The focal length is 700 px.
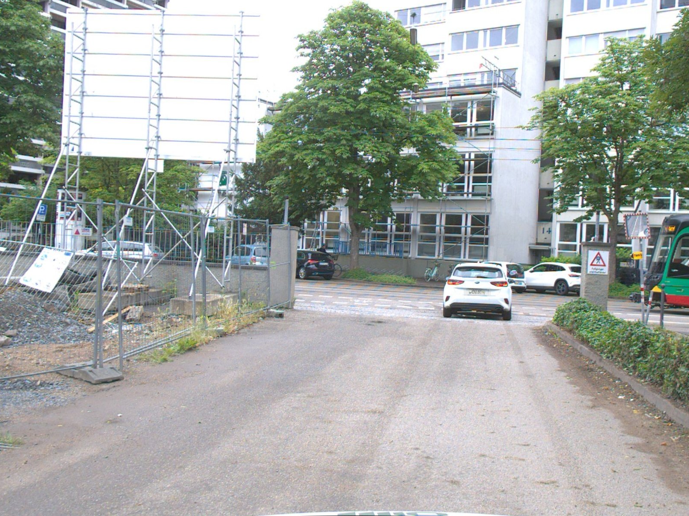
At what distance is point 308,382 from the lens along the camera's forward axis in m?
8.18

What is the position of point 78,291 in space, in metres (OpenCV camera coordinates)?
(-5.66, 0.68, 14.93)

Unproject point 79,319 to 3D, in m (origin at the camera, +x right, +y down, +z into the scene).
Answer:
(-5.16, 1.14, 13.63)

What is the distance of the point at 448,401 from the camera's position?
721 cm

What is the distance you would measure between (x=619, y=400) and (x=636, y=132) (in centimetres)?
2867

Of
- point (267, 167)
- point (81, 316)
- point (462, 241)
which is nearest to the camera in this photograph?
point (81, 316)

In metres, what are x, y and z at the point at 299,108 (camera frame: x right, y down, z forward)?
(-2.20, -7.06, 34.28)

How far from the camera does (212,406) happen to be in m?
6.90

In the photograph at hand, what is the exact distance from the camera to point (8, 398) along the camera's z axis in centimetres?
690

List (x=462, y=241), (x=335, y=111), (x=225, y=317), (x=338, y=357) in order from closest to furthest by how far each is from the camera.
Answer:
(x=338, y=357) < (x=225, y=317) < (x=335, y=111) < (x=462, y=241)

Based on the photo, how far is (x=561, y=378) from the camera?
8837mm

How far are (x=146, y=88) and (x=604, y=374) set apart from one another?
12950 millimetres

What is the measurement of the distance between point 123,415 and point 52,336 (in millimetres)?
4535

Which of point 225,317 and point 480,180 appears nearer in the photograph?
point 225,317

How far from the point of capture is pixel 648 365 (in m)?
8.25

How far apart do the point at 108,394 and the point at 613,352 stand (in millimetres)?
6879

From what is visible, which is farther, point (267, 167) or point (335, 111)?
point (267, 167)

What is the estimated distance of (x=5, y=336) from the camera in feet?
32.2

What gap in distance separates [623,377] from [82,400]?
20.8 ft

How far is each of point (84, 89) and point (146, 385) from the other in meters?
11.9

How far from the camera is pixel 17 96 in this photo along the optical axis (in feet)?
72.8

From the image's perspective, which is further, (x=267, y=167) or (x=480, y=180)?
(x=480, y=180)

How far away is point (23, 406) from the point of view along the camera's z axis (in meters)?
6.67
